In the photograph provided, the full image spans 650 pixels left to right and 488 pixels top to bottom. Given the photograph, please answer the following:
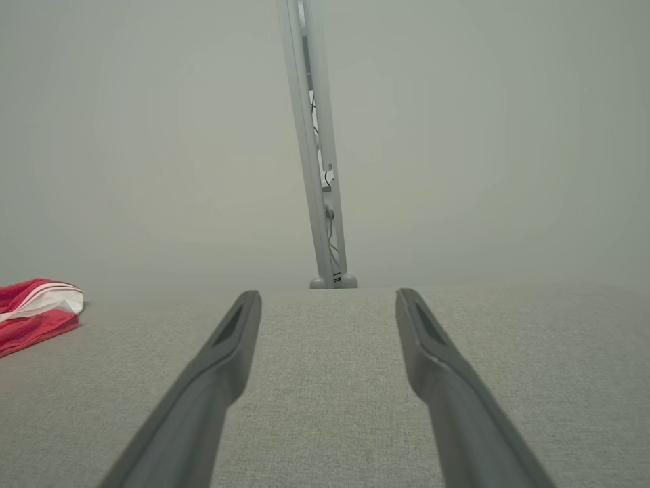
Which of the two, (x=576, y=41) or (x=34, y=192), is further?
(x=34, y=192)

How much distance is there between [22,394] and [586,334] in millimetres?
563

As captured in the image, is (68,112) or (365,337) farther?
(68,112)

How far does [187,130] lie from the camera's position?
0.705 meters

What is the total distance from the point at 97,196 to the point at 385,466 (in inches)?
33.85

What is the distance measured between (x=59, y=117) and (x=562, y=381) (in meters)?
0.991

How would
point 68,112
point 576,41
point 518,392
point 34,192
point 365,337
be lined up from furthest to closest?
point 34,192
point 68,112
point 576,41
point 365,337
point 518,392

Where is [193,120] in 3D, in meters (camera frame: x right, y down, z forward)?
(-0.276, -0.259, 0.695)

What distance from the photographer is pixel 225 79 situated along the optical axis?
65.7 cm

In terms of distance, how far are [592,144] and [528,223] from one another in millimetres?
180

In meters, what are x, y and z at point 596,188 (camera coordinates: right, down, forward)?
(0.530, -0.108, 0.641)

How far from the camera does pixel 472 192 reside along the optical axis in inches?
26.83

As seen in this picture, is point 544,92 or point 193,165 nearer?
point 544,92

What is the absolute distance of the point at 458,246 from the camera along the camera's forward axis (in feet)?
2.396

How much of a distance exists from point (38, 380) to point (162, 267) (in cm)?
52.4

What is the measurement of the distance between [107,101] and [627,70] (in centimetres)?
100.2

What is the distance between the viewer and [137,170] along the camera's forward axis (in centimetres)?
75.3

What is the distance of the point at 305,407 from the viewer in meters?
0.269

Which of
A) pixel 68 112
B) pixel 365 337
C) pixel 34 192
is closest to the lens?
pixel 365 337

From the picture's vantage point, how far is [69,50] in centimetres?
66.7

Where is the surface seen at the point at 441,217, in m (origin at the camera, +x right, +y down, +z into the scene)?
(0.246, -0.057, 0.711)

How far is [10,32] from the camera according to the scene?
664 millimetres

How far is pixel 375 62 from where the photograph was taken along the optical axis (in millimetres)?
615
